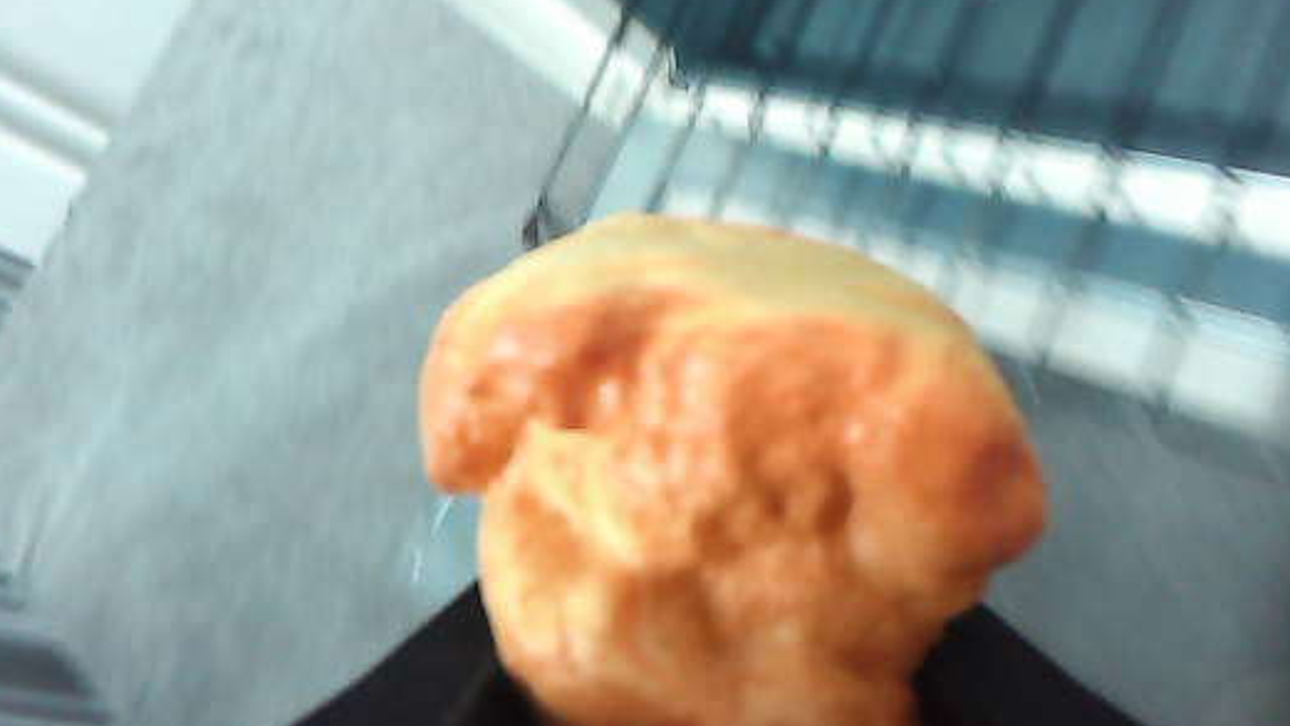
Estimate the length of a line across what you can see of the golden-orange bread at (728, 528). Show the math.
Real size ≈ 4.5 cm
Endpoints: (421, 384), (938, 627)
Size in the image = √((938 - 421)² + (627 - 384)²) = 571 px
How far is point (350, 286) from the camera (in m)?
0.498
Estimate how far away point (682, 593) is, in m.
0.079
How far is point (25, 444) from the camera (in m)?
0.613
